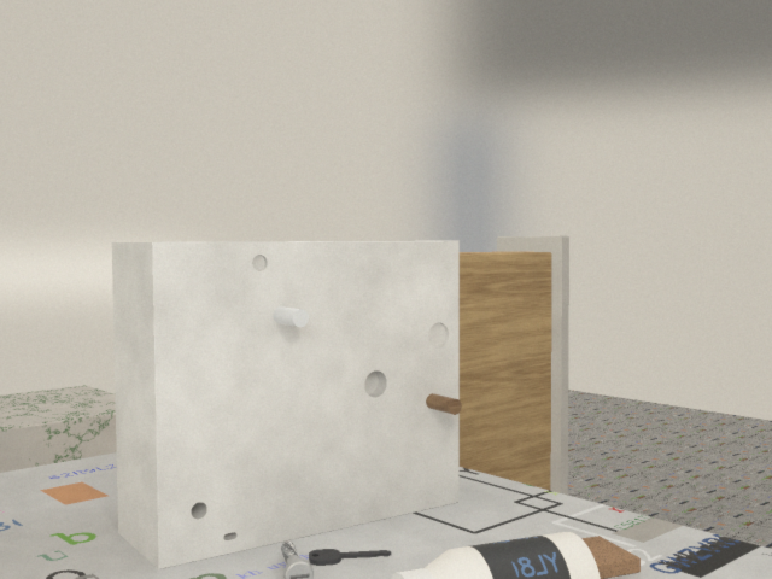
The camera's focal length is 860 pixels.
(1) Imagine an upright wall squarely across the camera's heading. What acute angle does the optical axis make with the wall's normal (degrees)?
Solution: 3°
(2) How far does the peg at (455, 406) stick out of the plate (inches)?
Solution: 1.0 in
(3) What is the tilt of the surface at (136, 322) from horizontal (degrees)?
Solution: 90°
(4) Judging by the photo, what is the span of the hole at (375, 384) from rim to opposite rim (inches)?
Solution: 0.7 in
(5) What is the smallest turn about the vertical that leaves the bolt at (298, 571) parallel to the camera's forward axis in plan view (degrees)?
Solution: 15°
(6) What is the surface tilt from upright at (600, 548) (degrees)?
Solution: 90°
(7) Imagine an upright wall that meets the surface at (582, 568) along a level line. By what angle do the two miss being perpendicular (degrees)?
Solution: 56°
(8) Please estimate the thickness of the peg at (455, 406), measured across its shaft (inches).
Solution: 0.4 in
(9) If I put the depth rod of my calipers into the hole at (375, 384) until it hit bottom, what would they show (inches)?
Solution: 0.4 in
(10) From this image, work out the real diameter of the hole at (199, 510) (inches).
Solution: 0.4 in
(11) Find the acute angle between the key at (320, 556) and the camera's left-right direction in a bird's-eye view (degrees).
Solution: 9°
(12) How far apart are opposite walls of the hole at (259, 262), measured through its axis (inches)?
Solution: 0.4 in
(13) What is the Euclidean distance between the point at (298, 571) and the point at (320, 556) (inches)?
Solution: 1.7 in
